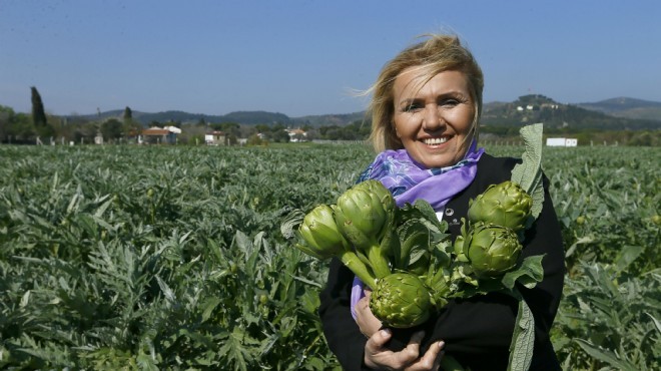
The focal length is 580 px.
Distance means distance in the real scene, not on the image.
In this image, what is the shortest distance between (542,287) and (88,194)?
146 inches

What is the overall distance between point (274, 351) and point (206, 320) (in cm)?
31

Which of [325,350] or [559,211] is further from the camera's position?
[559,211]

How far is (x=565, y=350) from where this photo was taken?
2.70 m

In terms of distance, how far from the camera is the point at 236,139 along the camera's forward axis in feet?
232

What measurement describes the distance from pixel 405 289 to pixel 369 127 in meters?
1.53

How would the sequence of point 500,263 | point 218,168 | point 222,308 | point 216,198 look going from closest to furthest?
point 500,263 < point 222,308 < point 216,198 < point 218,168

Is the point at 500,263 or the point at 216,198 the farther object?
the point at 216,198

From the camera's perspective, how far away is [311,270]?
7.75ft

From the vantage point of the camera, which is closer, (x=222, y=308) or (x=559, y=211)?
(x=222, y=308)

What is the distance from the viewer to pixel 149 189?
443 centimetres

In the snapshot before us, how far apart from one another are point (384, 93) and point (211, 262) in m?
1.08

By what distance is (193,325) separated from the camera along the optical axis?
205 cm

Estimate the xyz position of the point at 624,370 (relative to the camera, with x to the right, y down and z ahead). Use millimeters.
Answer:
(974, 612, 1914)

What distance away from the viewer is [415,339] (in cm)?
128

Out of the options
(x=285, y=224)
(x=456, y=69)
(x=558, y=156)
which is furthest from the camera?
(x=558, y=156)

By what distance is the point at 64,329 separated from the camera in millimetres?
2111

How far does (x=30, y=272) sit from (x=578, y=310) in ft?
8.22

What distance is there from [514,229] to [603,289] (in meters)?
1.57

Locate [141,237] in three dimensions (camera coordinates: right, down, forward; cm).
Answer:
(-99, 27, 303)

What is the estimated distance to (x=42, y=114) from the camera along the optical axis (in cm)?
7156

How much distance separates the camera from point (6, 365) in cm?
200

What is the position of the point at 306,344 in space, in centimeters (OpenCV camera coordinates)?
(-10, 65, 236)
